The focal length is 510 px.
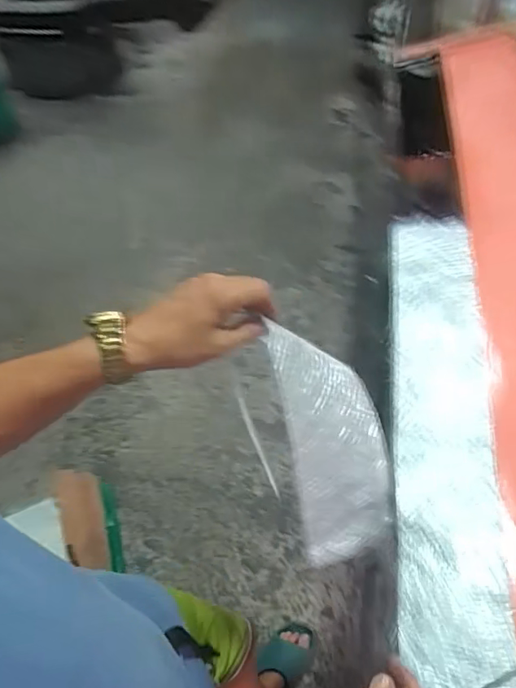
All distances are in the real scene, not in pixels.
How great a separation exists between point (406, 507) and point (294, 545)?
0.872 m

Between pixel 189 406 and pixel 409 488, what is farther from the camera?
pixel 189 406

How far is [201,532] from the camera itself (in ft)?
4.604

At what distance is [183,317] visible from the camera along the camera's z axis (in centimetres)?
43.1

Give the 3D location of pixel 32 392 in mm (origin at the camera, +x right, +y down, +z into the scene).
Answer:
(-166, 42, 411)

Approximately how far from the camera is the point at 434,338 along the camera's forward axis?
0.675m

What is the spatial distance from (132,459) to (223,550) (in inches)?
16.46

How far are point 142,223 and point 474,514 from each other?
2.063m

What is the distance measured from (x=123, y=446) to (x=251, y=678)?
86.8 centimetres

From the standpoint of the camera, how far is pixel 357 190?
2.230 m

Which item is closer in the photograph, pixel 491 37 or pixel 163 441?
pixel 491 37

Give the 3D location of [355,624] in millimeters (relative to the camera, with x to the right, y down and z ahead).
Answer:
(246, 715, 1152)

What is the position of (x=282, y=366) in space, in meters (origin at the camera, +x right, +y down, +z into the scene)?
(0.026, 0.025, 0.466)

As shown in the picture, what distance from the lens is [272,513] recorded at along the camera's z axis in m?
1.393

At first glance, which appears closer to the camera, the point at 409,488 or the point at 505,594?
the point at 505,594

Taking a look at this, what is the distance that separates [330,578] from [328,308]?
88.4cm

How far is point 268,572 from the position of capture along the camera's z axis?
129.3cm

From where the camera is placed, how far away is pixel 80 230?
93.28 inches

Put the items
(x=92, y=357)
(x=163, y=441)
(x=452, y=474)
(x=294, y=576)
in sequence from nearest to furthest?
(x=92, y=357) → (x=452, y=474) → (x=294, y=576) → (x=163, y=441)

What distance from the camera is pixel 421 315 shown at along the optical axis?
708 millimetres

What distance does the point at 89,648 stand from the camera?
0.311 metres

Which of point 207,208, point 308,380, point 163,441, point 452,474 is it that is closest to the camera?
point 308,380

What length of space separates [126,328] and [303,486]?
8.60 inches
